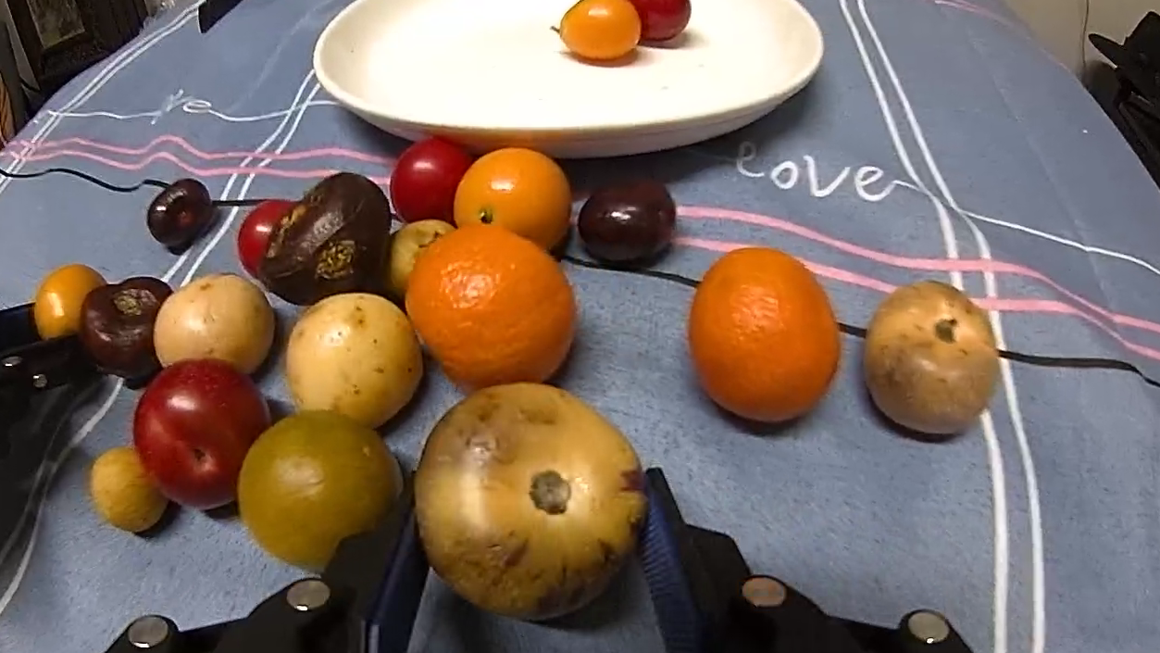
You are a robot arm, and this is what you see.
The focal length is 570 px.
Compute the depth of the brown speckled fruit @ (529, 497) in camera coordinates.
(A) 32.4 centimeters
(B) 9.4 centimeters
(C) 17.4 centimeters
B

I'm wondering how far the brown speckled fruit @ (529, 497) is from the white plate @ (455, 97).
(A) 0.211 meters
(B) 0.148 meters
A

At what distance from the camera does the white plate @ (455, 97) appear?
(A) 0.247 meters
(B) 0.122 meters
A

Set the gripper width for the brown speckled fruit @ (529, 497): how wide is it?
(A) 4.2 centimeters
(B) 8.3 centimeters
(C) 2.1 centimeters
A

